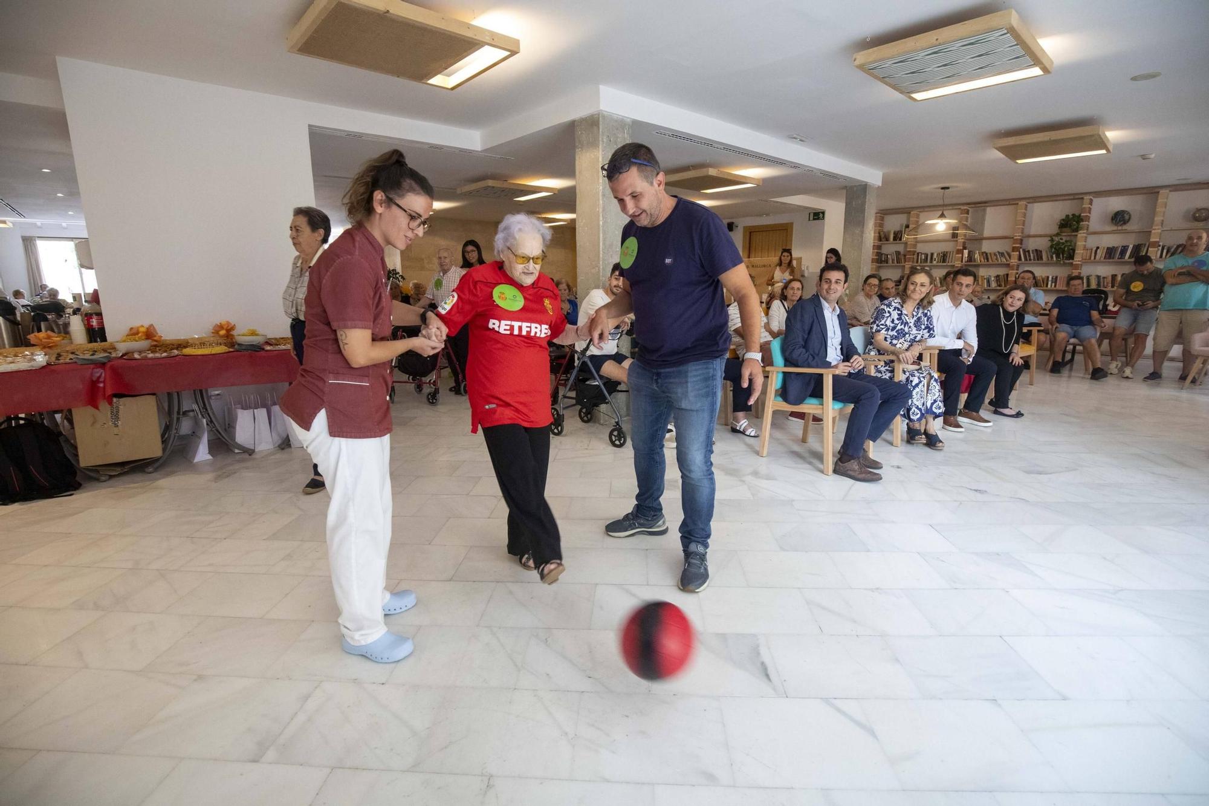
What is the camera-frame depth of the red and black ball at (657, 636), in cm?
195.9
